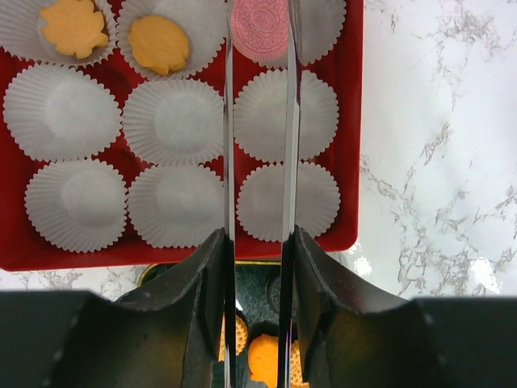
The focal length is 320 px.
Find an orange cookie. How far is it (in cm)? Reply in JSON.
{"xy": [74, 27], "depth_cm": 21.9}
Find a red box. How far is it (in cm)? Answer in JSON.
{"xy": [24, 250], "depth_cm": 22.6}
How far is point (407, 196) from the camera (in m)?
0.284
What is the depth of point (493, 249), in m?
0.302
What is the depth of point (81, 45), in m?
0.221
